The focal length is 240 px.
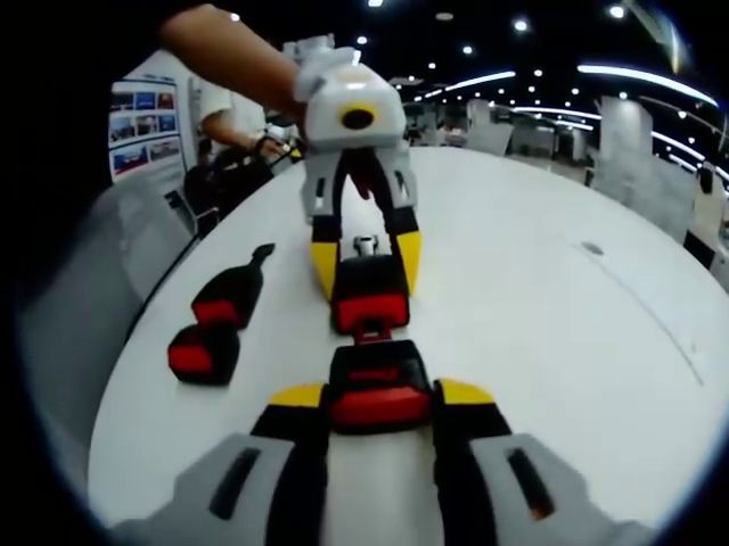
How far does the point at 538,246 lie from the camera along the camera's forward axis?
0.245 metres

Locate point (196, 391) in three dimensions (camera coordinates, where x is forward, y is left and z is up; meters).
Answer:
(0.121, 0.125, -0.080)

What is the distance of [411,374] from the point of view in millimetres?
105

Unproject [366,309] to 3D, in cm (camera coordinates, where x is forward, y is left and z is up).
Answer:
(15.0, 0.5, -2.0)

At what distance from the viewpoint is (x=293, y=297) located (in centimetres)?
20.4

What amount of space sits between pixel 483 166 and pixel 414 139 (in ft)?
17.919

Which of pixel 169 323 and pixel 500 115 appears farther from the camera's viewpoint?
pixel 500 115

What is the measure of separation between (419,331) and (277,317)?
112 mm

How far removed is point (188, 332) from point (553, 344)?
0.260 metres

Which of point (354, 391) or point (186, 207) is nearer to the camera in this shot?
point (354, 391)

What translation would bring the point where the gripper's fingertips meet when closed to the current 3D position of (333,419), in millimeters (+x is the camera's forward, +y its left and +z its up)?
(-31, 22, -2)

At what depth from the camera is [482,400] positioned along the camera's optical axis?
0.258 feet

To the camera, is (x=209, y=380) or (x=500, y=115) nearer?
(x=209, y=380)

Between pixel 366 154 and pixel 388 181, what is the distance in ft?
0.118

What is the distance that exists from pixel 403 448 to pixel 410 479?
0.057 ft

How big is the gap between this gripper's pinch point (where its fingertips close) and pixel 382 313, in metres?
0.048

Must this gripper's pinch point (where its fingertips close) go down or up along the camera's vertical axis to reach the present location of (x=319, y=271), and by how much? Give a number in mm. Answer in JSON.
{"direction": "up", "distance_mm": 68}

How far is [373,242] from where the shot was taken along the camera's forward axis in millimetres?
264

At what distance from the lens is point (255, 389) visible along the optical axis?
12.7 cm

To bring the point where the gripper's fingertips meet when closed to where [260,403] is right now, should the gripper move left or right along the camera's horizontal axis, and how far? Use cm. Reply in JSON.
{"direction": "left", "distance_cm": 7.2}

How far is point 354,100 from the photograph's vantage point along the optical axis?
125mm

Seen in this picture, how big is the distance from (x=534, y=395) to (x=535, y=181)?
2.379 feet

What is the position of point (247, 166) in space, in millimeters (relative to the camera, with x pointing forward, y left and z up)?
(911, 579, 518)

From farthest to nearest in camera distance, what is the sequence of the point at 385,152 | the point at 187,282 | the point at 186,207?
the point at 186,207 → the point at 187,282 → the point at 385,152

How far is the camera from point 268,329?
0.173m

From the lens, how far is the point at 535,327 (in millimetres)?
148

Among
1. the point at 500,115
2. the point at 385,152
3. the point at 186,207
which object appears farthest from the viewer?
the point at 500,115
